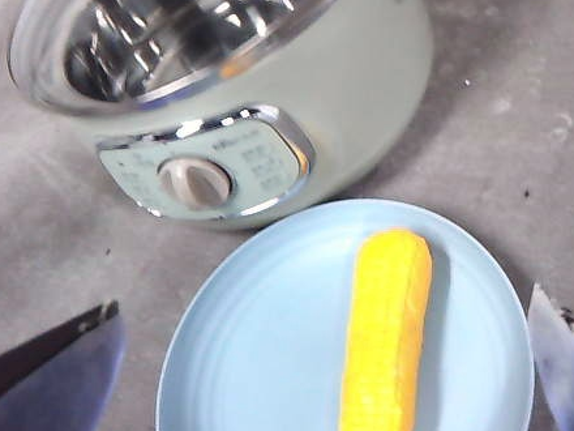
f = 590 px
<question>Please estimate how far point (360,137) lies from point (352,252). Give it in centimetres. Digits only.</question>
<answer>6.9</answer>
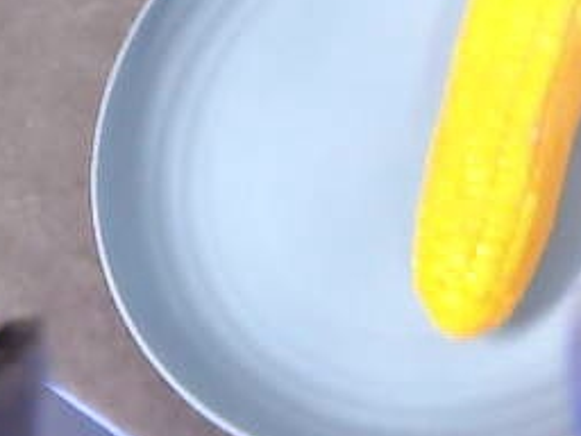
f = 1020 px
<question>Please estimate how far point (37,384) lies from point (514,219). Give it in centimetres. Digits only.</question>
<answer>14.9</answer>
